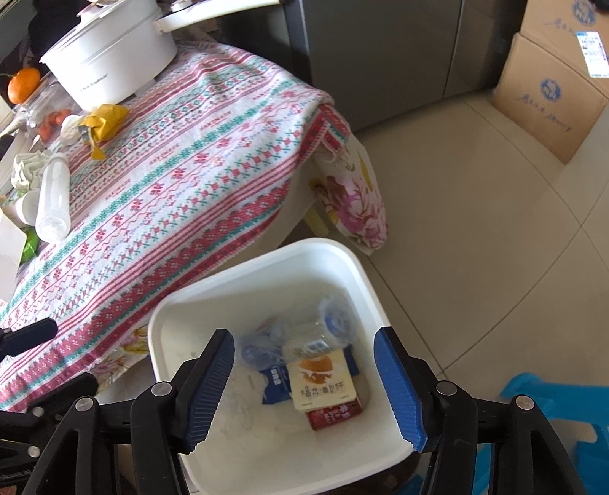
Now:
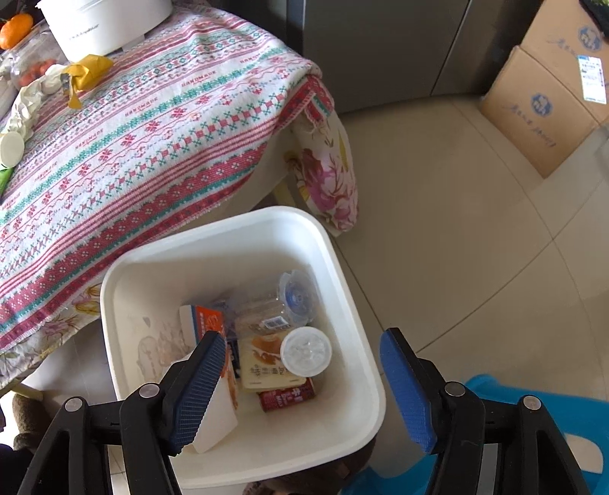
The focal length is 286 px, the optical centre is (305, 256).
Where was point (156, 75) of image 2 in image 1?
[173, 120]
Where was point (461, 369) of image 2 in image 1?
[502, 371]
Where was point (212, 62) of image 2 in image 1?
[226, 102]
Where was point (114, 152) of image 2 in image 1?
[145, 201]
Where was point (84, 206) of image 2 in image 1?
[123, 256]
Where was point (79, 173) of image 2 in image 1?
[113, 224]
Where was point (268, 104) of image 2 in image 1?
[287, 141]
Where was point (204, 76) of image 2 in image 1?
[220, 118]
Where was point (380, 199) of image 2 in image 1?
[408, 211]
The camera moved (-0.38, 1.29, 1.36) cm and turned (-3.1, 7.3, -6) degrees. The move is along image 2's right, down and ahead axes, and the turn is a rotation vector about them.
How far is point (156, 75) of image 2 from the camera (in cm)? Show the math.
Match in image 1: (173, 120)
Lens distortion: too large to triangulate
Depth by eye ≈ 26.2 cm
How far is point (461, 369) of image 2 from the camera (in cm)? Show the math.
Match in image 1: (502, 371)
Lens distortion: too large to triangulate
Depth by eye ≈ 46.8 cm
